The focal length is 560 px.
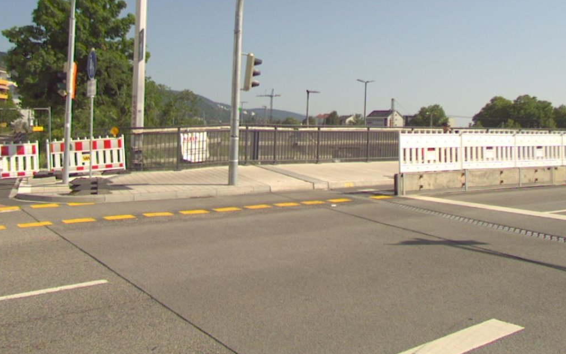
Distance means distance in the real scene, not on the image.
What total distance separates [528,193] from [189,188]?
8.56m

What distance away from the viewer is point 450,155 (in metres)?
14.6

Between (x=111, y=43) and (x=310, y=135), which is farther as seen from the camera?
(x=111, y=43)

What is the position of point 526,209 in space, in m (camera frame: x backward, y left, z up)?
(-11.61, -4.76, -0.59)

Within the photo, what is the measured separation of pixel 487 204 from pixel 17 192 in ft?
36.4

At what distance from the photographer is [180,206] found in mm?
11351

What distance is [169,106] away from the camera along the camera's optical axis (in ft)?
85.3

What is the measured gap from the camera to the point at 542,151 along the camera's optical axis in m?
16.5

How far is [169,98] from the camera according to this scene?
2658cm

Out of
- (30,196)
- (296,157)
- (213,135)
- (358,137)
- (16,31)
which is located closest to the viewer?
(30,196)

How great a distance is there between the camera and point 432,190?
14.0 m

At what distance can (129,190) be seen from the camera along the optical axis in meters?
13.1

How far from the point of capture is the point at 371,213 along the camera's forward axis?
35.2 feet

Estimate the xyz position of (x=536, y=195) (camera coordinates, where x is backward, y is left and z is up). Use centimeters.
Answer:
(-1445, -618, -40)

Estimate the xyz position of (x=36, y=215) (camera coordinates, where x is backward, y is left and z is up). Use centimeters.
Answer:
(-995, 447, -68)

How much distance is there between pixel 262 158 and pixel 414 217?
10074 millimetres

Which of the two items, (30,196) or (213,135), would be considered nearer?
(30,196)

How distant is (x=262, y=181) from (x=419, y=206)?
4.61 metres

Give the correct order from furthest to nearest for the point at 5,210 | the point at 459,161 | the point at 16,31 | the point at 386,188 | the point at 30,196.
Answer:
the point at 16,31, the point at 386,188, the point at 459,161, the point at 30,196, the point at 5,210

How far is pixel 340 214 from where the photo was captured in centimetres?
1080

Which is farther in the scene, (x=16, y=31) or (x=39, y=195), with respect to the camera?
(x=16, y=31)

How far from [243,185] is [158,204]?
3.08 meters

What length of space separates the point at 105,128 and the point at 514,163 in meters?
15.5
